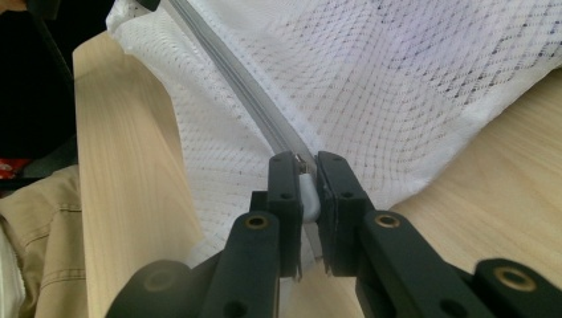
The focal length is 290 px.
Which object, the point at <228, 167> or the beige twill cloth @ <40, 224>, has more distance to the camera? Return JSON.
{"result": "beige twill cloth @ <40, 224>"}

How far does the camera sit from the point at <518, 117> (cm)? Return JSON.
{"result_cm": 17.9}

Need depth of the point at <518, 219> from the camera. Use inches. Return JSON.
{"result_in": 5.7}

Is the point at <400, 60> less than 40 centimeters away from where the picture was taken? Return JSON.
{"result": true}

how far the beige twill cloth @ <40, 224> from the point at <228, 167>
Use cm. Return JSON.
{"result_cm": 26.3}

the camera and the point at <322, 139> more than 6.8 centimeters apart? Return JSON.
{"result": true}

